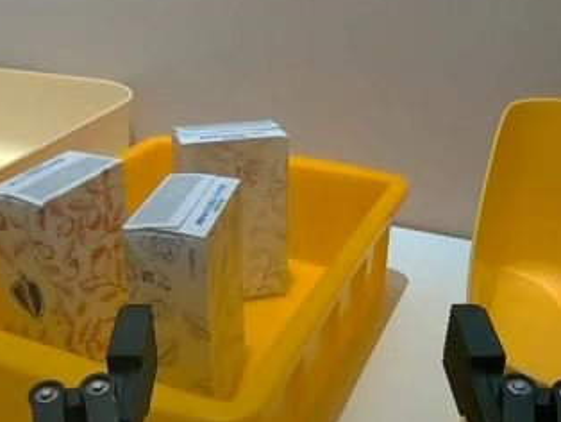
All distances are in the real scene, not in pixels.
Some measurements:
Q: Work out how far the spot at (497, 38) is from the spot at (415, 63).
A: 5.6 cm
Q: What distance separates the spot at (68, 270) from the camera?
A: 32.0 cm
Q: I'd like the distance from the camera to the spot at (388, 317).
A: 41.8 cm
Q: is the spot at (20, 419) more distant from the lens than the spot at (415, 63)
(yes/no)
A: no
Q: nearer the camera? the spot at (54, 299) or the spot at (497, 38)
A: the spot at (54, 299)
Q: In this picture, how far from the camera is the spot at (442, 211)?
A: 51.9 cm
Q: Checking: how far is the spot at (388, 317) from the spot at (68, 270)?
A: 19.1 cm
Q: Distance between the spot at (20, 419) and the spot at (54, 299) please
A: 5.8 cm
